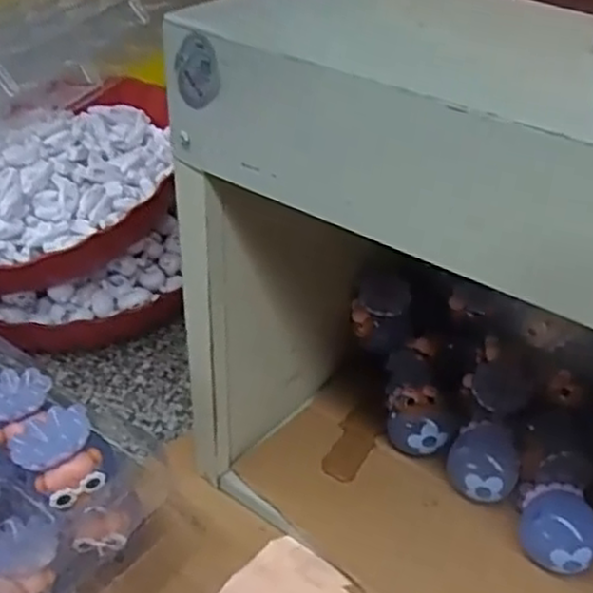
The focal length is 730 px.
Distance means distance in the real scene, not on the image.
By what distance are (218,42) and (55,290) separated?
0.300 meters

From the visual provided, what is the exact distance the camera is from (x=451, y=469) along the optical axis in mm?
429

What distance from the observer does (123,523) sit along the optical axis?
390mm

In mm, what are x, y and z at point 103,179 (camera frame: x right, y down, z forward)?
(-133, -81, 510)

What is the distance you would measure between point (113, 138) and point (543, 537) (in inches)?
16.04

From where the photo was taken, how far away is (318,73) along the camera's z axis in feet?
0.858

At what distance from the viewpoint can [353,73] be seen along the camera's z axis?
25.2 centimetres

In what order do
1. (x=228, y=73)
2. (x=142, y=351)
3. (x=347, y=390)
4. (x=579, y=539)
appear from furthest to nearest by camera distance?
1. (x=142, y=351)
2. (x=347, y=390)
3. (x=579, y=539)
4. (x=228, y=73)

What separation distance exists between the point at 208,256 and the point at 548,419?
0.771 ft

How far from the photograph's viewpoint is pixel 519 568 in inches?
15.41

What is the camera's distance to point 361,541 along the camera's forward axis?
415 mm

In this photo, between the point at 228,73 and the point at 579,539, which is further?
the point at 579,539

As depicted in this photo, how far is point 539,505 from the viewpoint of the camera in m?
0.393

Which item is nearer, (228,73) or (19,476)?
(228,73)

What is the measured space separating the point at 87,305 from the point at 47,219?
0.231ft

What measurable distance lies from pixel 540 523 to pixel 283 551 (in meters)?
0.142

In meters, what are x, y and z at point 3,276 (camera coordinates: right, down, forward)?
(-0.192, -0.013, 0.483)

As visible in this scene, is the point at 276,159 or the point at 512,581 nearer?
the point at 276,159

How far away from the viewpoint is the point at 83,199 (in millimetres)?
492

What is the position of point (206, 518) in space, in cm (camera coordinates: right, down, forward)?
(-5.3, 13.2, 43.4)

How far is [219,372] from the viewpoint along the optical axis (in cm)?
39.9

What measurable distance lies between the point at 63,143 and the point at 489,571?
1.308 ft

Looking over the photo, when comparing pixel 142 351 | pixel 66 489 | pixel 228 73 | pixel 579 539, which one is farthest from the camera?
pixel 142 351
